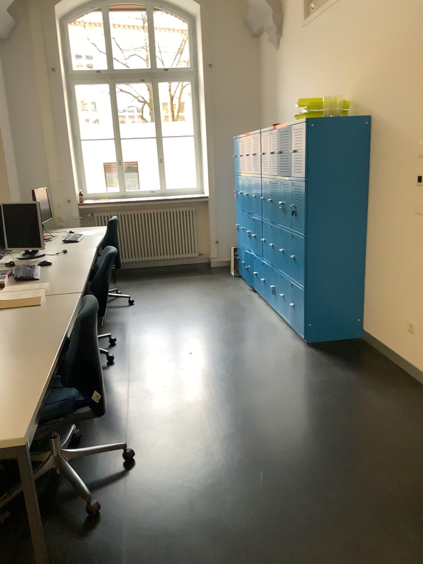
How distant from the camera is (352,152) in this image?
11.6 feet

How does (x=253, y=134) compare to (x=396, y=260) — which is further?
(x=253, y=134)

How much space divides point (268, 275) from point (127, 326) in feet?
4.65

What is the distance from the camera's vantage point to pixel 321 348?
3.70m

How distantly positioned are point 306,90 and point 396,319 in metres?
2.51

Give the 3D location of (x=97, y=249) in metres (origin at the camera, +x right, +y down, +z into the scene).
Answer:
(-1.05, -0.25, 4.35)

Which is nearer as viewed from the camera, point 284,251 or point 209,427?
point 209,427

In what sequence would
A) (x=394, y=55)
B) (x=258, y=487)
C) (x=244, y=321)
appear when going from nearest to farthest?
(x=258, y=487)
(x=394, y=55)
(x=244, y=321)

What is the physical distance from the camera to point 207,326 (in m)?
4.30

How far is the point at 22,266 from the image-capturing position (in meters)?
3.52

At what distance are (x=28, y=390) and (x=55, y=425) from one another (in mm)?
828

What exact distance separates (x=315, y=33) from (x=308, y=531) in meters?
4.02

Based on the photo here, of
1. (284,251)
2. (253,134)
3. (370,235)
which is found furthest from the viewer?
(253,134)

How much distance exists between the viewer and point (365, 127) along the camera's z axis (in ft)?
11.4

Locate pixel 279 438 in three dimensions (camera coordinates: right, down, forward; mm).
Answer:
(374, 879, 2535)

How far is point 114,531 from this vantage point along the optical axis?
1950mm

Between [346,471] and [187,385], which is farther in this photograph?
[187,385]

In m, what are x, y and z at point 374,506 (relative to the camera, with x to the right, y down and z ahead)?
(0.71, 0.99, 2.02)

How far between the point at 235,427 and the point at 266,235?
2.22 m

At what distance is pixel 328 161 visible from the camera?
3506 mm

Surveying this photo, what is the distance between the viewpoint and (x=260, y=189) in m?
4.48

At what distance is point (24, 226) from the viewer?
4.12 m

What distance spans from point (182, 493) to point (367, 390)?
4.76 feet
